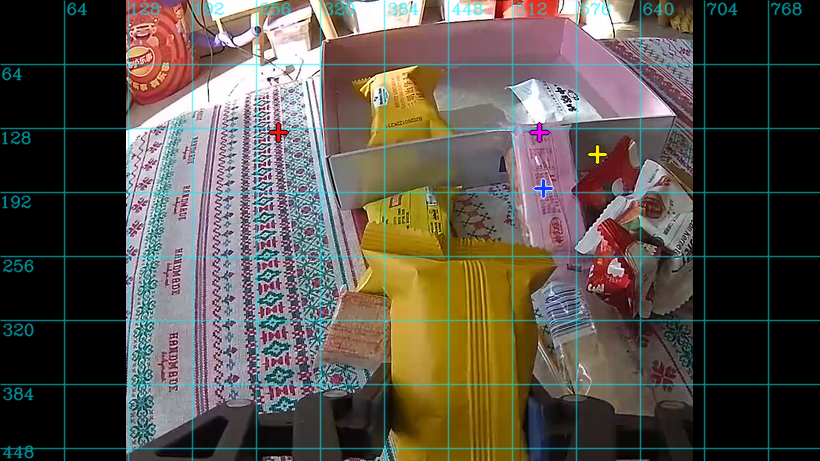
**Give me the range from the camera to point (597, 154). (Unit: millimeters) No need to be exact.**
298

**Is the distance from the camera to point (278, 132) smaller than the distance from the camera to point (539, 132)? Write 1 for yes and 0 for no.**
0

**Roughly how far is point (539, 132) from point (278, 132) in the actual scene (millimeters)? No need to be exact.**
231

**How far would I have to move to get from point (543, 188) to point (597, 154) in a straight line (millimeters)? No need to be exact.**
85

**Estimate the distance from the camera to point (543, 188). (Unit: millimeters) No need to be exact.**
245

